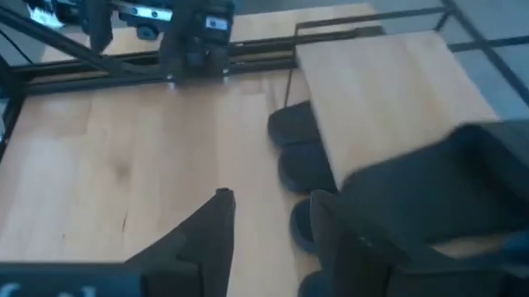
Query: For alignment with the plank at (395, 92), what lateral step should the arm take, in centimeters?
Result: To line the gripper up with the plank at (395, 92), it needs to move 17.0 centimeters right.
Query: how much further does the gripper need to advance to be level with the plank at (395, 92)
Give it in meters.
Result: Only counting the approach direction, the plank at (395, 92) is forward of the fingertip plane by 0.263 meters.
